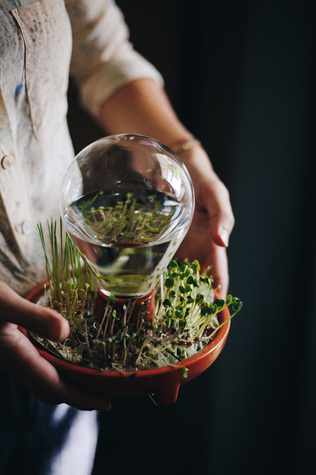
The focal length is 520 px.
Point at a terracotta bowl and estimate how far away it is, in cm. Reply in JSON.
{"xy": [144, 378], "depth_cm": 48.0}
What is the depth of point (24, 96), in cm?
55.8
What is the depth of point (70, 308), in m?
0.55
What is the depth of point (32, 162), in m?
0.60
